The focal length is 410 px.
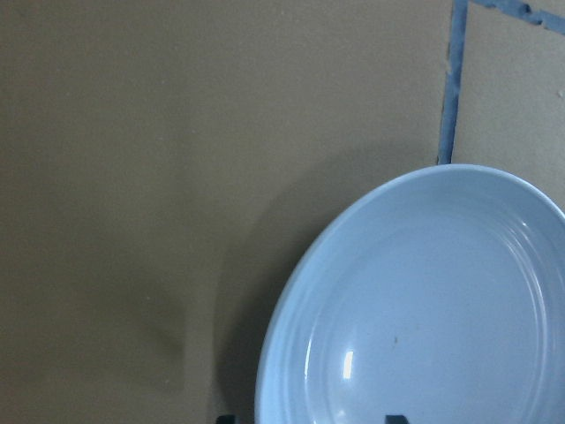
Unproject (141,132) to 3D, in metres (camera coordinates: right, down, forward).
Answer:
(-0.058, -0.033, 0.168)

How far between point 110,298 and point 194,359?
0.044m

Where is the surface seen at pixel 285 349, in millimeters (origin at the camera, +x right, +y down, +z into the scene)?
(1, 57, 174)

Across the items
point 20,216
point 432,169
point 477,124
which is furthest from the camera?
point 477,124

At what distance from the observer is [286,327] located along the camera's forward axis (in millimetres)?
171

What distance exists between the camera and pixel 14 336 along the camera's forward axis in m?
0.154

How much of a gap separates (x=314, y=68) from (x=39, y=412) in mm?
184

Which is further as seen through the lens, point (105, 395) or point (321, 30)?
point (321, 30)

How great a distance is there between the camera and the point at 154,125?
169 millimetres

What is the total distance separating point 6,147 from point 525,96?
0.858ft

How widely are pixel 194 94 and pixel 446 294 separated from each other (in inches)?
6.31

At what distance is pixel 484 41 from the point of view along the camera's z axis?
0.226m

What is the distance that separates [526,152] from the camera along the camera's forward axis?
0.239 metres

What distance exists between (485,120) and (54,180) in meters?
0.216

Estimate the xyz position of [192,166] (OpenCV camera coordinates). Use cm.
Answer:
(-3.9, -2.0, 17.5)

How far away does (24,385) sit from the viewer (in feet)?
0.510

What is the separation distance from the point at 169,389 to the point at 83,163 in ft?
0.326

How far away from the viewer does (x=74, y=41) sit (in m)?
0.158

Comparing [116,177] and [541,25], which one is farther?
[541,25]

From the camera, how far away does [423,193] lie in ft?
0.636

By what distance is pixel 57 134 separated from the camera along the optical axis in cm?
15.8

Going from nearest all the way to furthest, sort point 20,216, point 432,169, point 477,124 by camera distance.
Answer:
1. point 20,216
2. point 432,169
3. point 477,124

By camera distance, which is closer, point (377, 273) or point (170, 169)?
point (170, 169)
